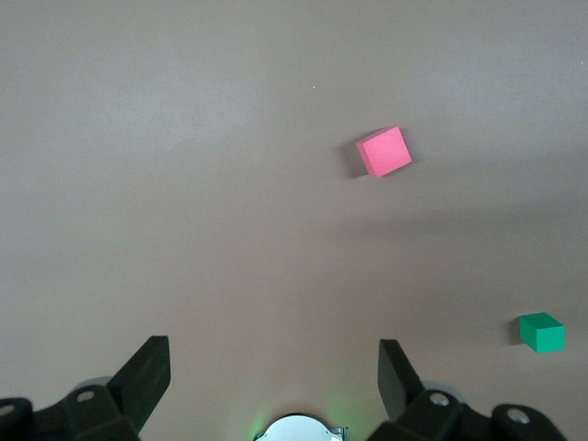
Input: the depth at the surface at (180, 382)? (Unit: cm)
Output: 70.8 cm
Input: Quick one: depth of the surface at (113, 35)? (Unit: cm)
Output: 55.8 cm
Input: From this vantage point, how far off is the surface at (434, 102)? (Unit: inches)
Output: 23.0 in
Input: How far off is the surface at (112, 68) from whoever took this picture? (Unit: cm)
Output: 56.9 cm
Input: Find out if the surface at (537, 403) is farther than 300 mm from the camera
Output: yes
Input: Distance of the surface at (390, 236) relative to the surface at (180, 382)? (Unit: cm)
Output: 50.1 cm
